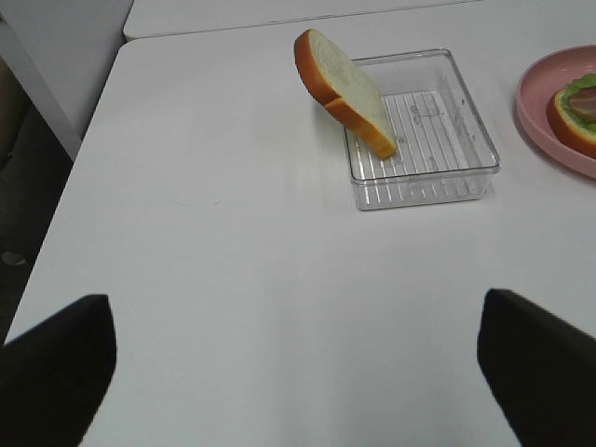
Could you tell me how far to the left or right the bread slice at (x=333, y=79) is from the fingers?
4.0 cm right
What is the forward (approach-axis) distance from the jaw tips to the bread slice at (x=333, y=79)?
34.4 cm
